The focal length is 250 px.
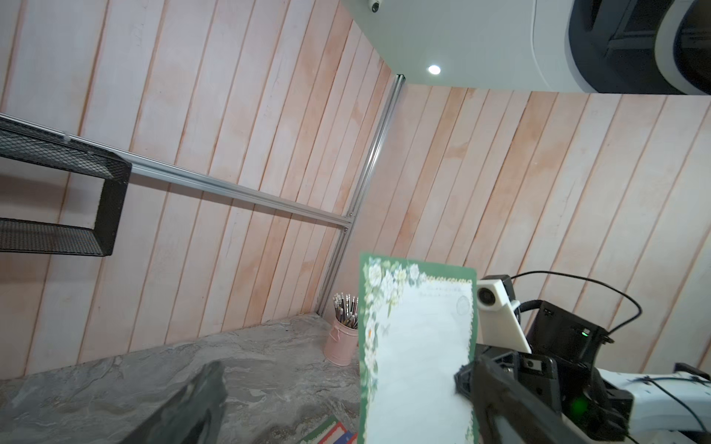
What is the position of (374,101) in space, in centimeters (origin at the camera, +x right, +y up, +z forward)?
(9.3, 43.1, 90.9)

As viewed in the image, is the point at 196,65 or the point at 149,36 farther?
the point at 196,65

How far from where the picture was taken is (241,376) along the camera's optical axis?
0.556m

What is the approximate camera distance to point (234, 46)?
1.723ft

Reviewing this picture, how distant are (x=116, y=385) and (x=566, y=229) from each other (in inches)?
40.79

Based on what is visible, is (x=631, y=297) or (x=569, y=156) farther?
(x=569, y=156)

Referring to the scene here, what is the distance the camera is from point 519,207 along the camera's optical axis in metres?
0.711

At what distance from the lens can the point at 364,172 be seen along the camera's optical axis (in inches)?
37.99

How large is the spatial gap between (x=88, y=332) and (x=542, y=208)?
1.067 m

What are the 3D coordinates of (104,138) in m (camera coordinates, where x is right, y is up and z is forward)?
(-0.407, 0.139, 0.414)

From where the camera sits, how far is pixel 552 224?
667 mm

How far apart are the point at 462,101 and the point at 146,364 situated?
1072 mm

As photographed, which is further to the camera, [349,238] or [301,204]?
[349,238]

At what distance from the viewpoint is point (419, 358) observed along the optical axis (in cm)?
20.5

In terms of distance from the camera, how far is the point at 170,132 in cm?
48.4

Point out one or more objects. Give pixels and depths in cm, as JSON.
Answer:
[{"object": "held sheet", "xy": [416, 353], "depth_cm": 20.3}]

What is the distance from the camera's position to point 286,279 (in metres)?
0.835

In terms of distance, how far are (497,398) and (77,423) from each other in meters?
0.583
